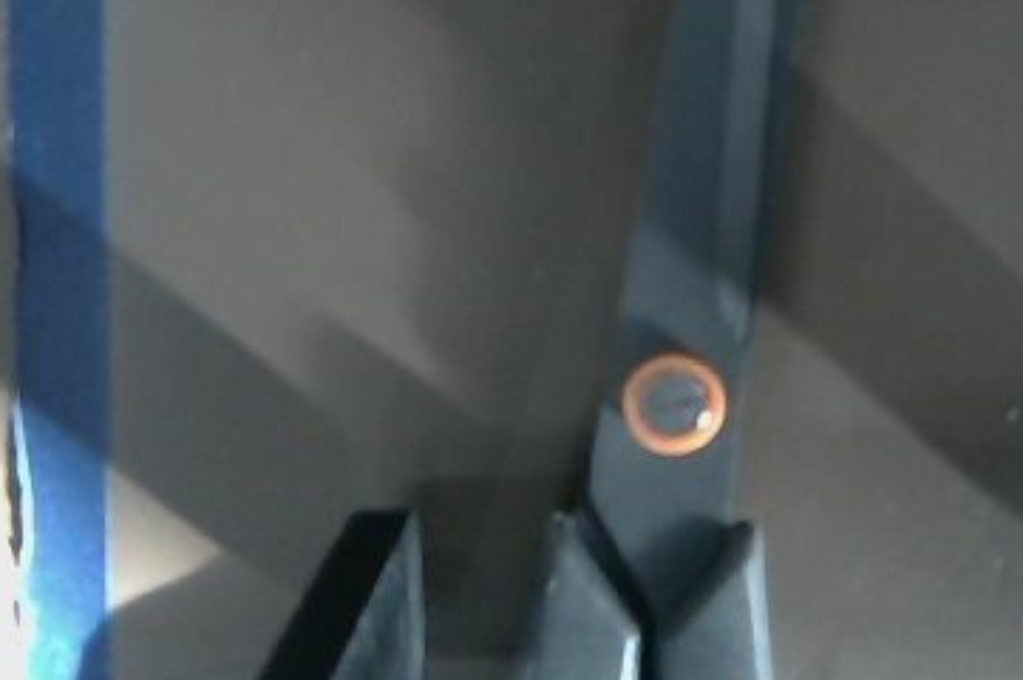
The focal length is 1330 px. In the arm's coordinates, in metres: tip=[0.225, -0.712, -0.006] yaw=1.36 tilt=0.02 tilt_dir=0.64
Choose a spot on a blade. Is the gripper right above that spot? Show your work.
Blade: pixel (695, 250)
Spot straight below the gripper: (803, 533)
Gap right in the image ≈ -0.012 m
Gap up in the image ≈ 0.039 m
Image right, in the arm's axes = (cos(yaw), sin(yaw)) = (cos(1.36), sin(1.36)) = (0.209, 0.978)
Image up, in the arm's axes = (-sin(yaw), cos(yaw)) = (-0.978, 0.209)
Move = gap right · image right + gap up · image up = -0.012 · (0.209, 0.978) + 0.039 · (-0.978, 0.209) = (-0.041, -0.004) m
Goal = tip + move = (0.225, -0.712) + (-0.041, -0.004) = (0.184, -0.716) m
Length of the move = √((-0.041)² + (-0.004)²) = 0.041 m
Lined up (within 0.02 m)? 0.041 ≥ 0.02, so no
